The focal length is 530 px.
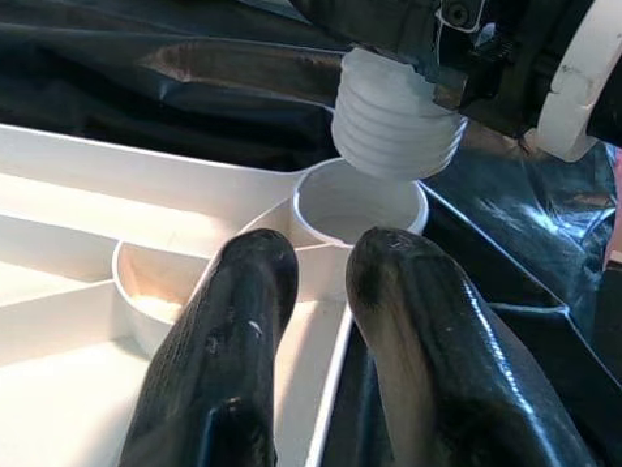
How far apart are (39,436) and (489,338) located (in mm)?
163

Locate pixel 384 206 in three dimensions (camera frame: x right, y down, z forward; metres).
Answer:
(0.034, -0.013, 0.246)

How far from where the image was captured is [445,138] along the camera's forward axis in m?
0.18

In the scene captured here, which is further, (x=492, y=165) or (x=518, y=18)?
(x=492, y=165)

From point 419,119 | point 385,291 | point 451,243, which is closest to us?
point 385,291

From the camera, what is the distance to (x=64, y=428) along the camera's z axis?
174mm

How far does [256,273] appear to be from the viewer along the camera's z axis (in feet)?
0.27

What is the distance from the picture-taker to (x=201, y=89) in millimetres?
293

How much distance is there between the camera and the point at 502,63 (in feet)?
0.44

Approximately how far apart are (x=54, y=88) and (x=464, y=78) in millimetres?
259

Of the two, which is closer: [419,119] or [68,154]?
[419,119]

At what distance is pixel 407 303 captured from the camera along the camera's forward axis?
2.93 inches

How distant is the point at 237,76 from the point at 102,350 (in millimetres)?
181

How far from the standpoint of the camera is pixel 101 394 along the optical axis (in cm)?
18.4

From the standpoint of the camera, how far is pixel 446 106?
143 mm

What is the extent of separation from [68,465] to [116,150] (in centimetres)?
13.9

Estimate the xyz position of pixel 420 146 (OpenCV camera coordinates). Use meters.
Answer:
(0.037, -0.029, 0.179)

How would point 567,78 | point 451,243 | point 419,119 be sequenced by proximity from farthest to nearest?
1. point 451,243
2. point 419,119
3. point 567,78

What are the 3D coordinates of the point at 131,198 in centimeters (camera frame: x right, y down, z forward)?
(-9.0, -1.7, 25.9)

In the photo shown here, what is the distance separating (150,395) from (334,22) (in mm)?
124

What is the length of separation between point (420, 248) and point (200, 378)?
0.137ft

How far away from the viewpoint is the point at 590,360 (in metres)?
0.22

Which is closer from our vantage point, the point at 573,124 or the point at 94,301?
the point at 573,124
